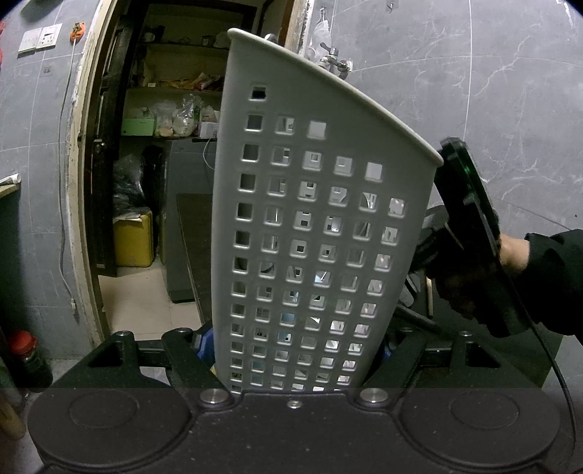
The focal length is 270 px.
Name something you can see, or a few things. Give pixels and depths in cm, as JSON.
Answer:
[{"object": "yellow can", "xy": [133, 237], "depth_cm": 152.6}, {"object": "white perforated utensil holder", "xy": [309, 204], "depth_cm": 8.1}]

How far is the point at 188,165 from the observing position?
3.769 ft

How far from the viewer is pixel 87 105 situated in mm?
625

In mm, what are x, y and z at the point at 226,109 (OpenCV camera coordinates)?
(-18, -42, 72)

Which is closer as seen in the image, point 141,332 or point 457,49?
point 457,49

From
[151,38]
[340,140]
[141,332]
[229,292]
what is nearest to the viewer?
[340,140]

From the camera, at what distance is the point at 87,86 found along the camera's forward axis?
22.94 inches

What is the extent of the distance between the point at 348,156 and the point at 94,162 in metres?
1.64

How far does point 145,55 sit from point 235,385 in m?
2.12

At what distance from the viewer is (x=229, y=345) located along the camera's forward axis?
0.10m

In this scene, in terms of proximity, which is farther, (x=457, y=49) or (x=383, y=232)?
(x=457, y=49)

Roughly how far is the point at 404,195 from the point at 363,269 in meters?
0.03

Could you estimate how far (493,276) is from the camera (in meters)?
0.18

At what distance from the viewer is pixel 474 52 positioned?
1.164ft

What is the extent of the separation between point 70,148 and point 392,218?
3.146 feet

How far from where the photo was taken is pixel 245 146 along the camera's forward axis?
76 mm

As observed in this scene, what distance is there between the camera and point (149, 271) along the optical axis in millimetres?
1609

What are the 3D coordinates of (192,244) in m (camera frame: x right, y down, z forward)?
(-0.134, -0.010, 0.369)
